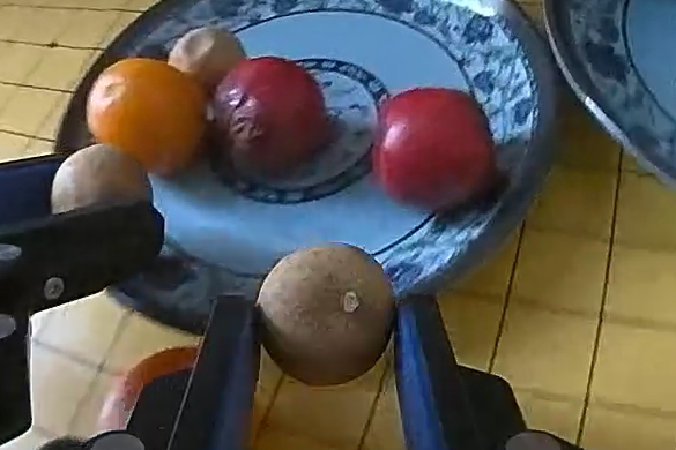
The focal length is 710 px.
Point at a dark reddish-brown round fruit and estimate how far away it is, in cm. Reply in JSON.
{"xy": [267, 105], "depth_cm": 17.8}
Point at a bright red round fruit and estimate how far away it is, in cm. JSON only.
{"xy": [433, 152], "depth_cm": 16.0}
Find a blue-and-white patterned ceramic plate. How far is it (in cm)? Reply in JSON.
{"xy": [383, 22], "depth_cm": 22.9}
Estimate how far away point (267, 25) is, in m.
0.238
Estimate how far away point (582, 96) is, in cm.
17.4
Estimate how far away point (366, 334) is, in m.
0.111
